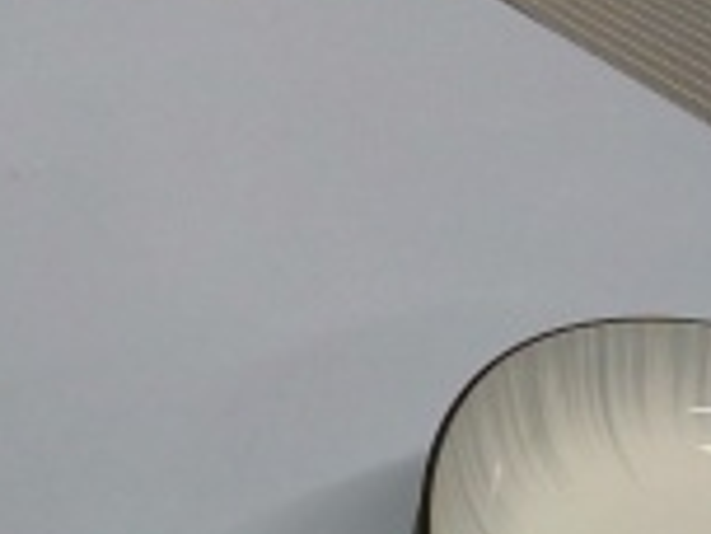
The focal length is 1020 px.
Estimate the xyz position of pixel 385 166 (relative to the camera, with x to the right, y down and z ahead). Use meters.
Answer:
(0.010, -0.038, 0.382)

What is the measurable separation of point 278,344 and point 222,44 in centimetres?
18.7

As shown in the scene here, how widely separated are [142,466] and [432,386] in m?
0.086

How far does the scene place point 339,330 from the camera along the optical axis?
1.012 ft

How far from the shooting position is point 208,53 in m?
0.432

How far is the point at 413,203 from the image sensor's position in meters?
0.366

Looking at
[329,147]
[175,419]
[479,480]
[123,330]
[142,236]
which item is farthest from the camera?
[329,147]

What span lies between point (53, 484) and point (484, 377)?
0.352 feet

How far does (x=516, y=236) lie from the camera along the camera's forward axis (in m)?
0.359

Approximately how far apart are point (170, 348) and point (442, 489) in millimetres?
106

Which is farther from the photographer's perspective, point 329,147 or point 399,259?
point 329,147

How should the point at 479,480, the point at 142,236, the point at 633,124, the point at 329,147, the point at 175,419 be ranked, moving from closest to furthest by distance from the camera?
the point at 479,480 → the point at 175,419 → the point at 142,236 → the point at 329,147 → the point at 633,124

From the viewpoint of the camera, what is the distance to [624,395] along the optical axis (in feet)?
0.856

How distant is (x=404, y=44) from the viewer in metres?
0.461

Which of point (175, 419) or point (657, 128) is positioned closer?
point (175, 419)

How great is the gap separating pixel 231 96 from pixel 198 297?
125 millimetres

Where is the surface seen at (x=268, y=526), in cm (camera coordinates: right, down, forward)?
(-2.2, 6.2, 25.0)

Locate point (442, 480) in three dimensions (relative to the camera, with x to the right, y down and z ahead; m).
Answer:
(0.016, 0.043, 0.214)

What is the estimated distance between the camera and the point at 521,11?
1.657 feet

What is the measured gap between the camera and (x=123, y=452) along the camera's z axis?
0.259 metres

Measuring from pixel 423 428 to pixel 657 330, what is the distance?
6.5cm

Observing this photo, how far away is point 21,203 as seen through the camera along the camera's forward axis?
331mm

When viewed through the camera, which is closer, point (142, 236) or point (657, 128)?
point (142, 236)
